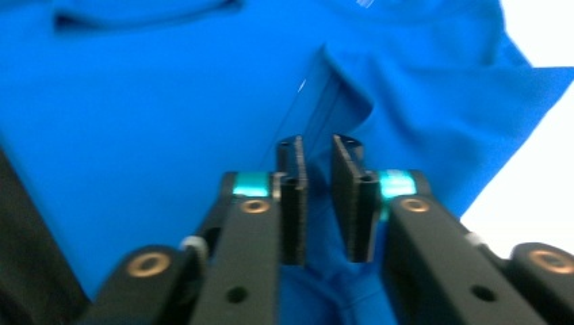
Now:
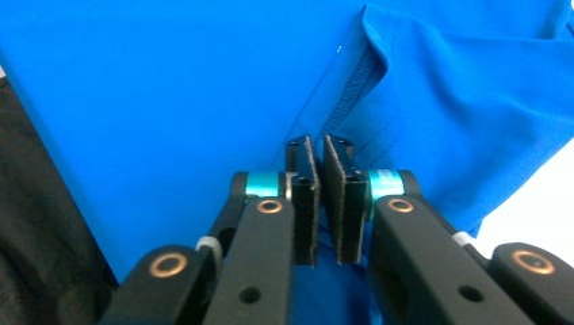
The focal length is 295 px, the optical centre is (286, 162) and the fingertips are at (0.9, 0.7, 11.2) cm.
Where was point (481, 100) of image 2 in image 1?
[432, 124]
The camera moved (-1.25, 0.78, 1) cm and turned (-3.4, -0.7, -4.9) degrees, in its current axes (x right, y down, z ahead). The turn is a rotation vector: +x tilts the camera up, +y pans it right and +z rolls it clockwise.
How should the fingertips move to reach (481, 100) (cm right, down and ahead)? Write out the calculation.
Same point in image 1: (432, 124)
Lens distortion: small
Corrected for the turn = (432, 124) rotated by (3.4, 0.7, 4.9) degrees = (441, 119)
Parallax in x = 441 - 481 = -40 px
Pixels from centre = 441 - 286 = 155 px
Depth = (focal length × move right - pixels from centre × move ahead) / parallax = (295 × (-1.25) - 155 × 1) / (-40) = (-368.75 - 155) / (-40) = -523.75 / (-40) = 13.1 cm
Right of the camera = (x - centre x) × depth / focal length = (481 - 286) × 13.1 / 295 = 8.7 cm
Down from the camera = (y - centre y) × depth / focal length = (100 - 162) × 13.1 / 295 = -2.8 cm
From the fingertips = (right, down, depth) - fingertips = (8.7, -2.8, 13.1) - (0.9, 0.7, 11.2) = (7.8, -3.5, 1.9) cm
Would the fingertips close on that exact spot? no
